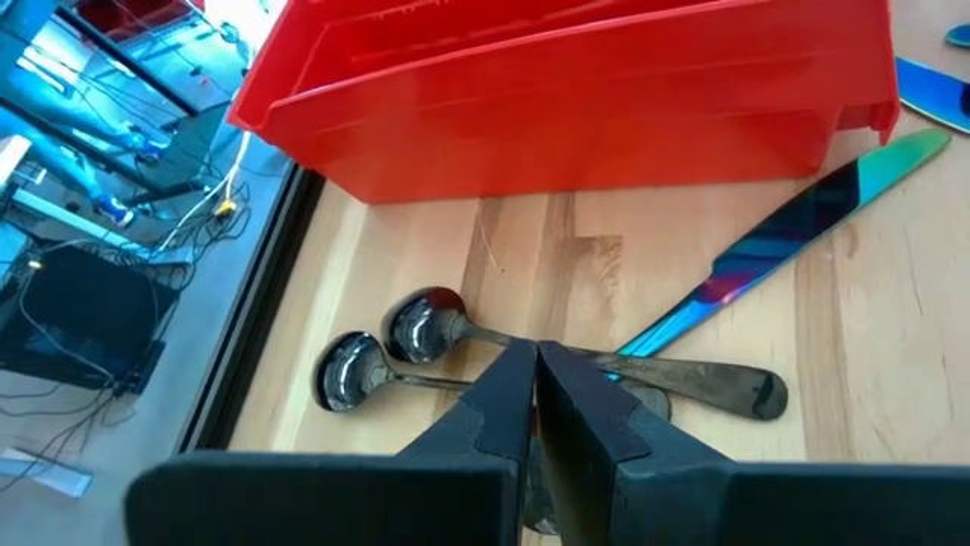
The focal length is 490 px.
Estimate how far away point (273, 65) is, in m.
0.283
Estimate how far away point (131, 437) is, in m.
1.992
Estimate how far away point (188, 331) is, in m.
2.147
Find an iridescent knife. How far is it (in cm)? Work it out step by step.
Location: (846, 190)
Endpoints: (620, 352), (929, 129)
Size in pixels = sqrt((929 - 620)^2 + (352 - 129)^2) = 381 px
Real size ≈ 16.0 cm
Distance = focal length * real size / size in pixels = 490 * 16.0 / 381 = 20.6 cm
